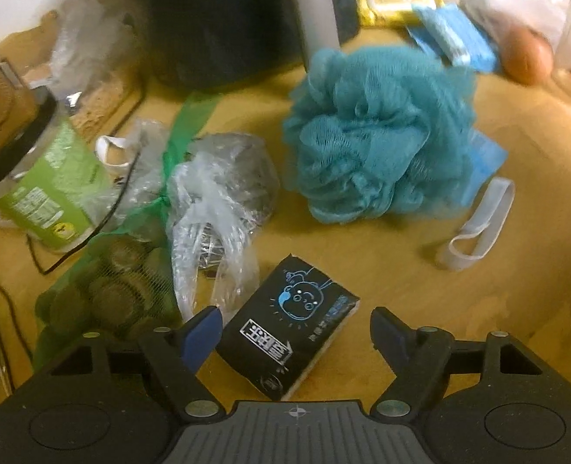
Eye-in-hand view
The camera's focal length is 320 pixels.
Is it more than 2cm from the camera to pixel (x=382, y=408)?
Yes
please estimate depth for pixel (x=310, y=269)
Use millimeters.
It's roughly 182mm from the lens.
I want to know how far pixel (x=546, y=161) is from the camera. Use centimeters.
I'd say 22.7cm.
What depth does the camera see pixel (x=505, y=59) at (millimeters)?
280mm or so.
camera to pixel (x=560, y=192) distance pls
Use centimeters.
Approximately 20.9cm.
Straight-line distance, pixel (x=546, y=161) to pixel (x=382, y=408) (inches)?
11.9in
